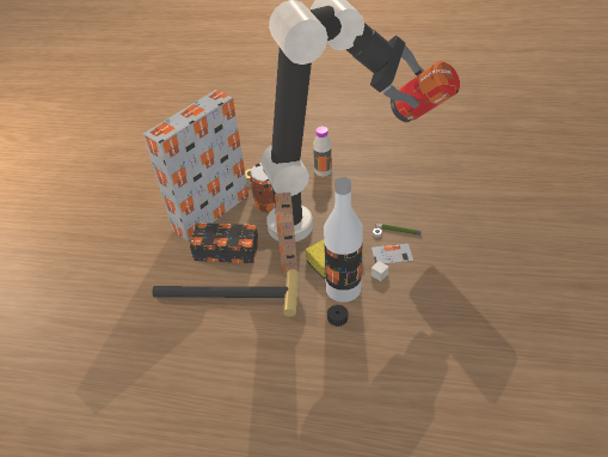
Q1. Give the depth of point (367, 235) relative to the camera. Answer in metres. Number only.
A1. 1.4

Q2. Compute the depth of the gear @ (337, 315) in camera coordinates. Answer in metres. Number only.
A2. 1.2

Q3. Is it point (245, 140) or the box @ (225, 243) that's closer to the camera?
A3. box @ (225, 243)

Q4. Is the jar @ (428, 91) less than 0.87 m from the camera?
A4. No

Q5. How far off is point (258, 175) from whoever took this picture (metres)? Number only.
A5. 1.4

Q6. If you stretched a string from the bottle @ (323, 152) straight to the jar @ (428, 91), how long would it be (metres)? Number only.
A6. 0.4

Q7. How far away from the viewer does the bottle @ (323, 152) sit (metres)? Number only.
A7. 1.5

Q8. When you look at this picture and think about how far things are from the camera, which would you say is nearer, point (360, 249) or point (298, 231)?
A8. point (360, 249)

